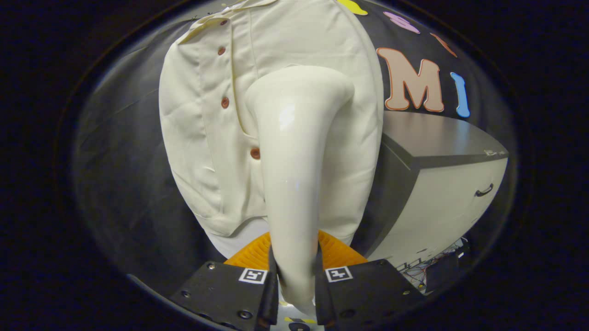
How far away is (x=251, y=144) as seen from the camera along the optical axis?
0.17 meters

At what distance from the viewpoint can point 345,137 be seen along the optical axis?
14.6cm

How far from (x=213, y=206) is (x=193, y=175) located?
0.246 ft

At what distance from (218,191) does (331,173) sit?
17.7 cm

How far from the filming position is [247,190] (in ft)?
0.66

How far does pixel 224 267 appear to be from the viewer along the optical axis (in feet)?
0.20

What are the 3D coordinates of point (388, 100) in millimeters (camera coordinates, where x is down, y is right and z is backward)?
(-293, 325, -415)

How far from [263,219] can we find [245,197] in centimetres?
5.2

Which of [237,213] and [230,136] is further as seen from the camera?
[237,213]

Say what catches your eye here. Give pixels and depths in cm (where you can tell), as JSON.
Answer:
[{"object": "steamer", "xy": [294, 161]}, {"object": "dark curved handle", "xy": [485, 192]}, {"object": "hanging shirt", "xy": [193, 129], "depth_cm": 17.7}, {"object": "cabinet", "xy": [441, 202]}]

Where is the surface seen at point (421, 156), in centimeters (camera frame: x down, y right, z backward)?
(-1.7, 12.1, -11.1)

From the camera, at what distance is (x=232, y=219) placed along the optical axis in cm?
23.2

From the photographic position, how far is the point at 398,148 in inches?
5.36

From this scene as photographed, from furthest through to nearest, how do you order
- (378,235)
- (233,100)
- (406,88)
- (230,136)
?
(406,88) → (378,235) → (230,136) → (233,100)

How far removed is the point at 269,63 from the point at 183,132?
17.7 centimetres

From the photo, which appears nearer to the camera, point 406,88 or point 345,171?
point 345,171

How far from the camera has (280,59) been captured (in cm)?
11.7

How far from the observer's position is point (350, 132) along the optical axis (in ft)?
0.47
